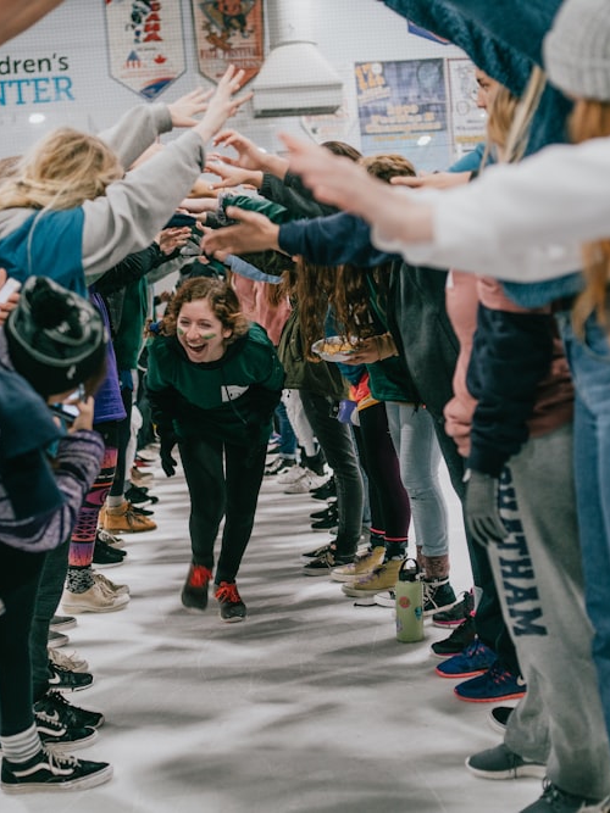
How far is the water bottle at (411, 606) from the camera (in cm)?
333.2
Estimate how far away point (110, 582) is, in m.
4.125
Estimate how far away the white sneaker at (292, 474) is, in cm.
696.1
